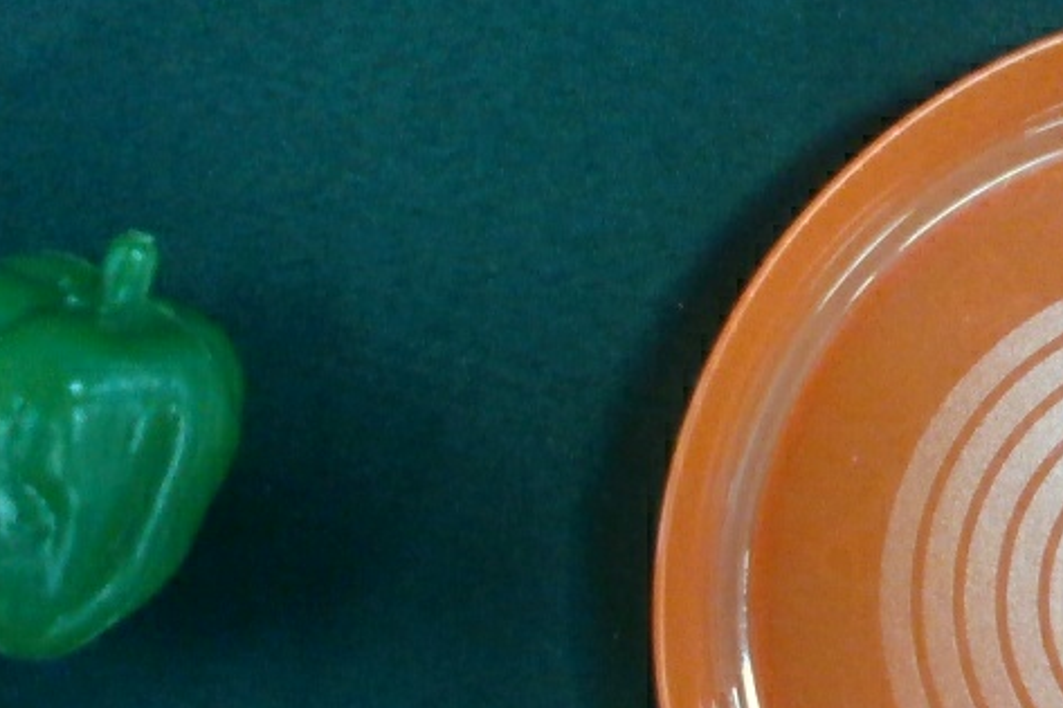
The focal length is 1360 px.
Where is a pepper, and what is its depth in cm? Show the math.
Location: (82, 457)
Opposite edges: (95, 266), (95, 639)
Size in pixels = 639 - 266 = 373 px
Real size: about 5.6 cm
Distance = focal length * real size / size in pixels = 1360 * 5.6 / 373 = 20.4 cm
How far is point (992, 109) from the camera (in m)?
0.21
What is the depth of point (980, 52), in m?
0.23
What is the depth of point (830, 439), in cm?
22.3
